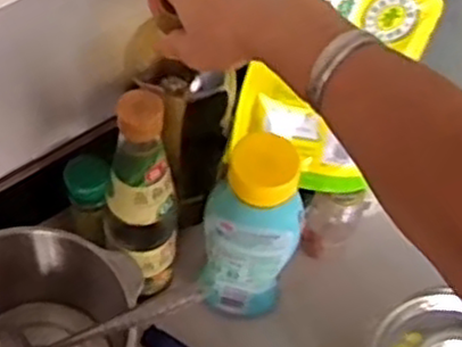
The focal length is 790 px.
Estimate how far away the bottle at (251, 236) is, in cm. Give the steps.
Endpoints: (264, 132), (242, 316)
Real size ≈ 15.5 cm
Size in pixels = √((264 − 242)² + (316 − 132)²) = 185 px
Distance = focal length × real size ÷ size in pixels = 790 × 15.5 ÷ 185 = 66.2 cm
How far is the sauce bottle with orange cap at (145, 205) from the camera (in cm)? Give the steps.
Endpoints: (143, 88), (143, 295)
Real size ≈ 16.5 cm
Size in pixels = 295 − 88 = 207 px
Distance = focal length × real size ÷ size in pixels = 790 × 16.5 ÷ 207 = 63.0 cm
